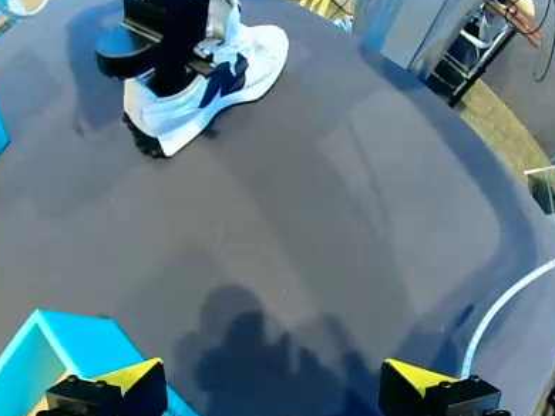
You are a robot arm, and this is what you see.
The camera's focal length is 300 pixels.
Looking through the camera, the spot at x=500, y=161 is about 45.8 centimeters away.
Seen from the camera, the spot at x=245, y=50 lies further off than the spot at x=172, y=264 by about 5.1 centimeters.
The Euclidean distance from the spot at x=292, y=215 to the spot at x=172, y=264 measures 15.6 centimeters.
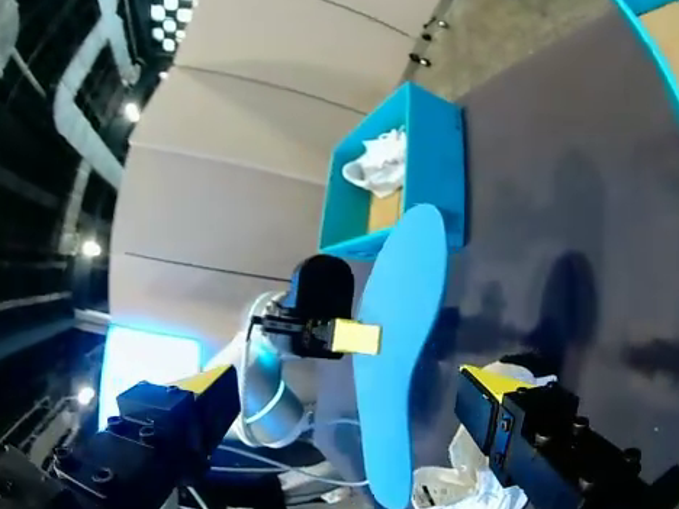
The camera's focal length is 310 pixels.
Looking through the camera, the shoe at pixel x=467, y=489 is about 26.7 centimeters away.
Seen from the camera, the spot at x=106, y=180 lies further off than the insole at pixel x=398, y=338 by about 413.4 centimeters.
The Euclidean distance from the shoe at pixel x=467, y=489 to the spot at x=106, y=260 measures 631.2 centimeters.
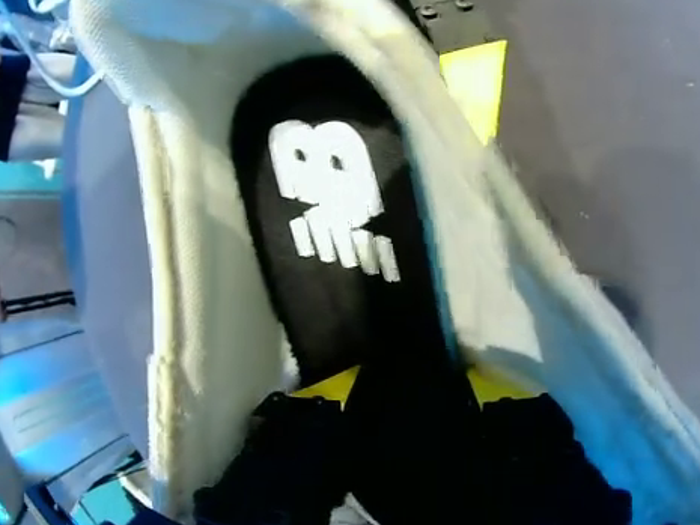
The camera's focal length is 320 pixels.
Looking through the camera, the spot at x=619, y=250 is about 9.7 centimeters away.
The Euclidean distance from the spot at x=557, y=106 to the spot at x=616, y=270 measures 7.6 centimeters.
